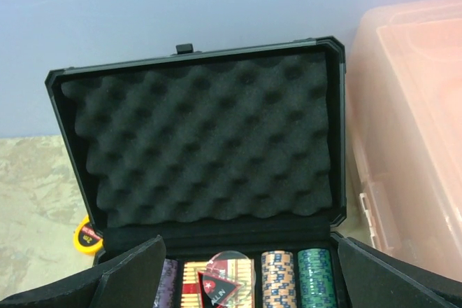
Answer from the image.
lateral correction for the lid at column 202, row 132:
5.7 centimetres left.
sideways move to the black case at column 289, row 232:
4.4 centimetres right.
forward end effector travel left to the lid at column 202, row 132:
20.3 centimetres.
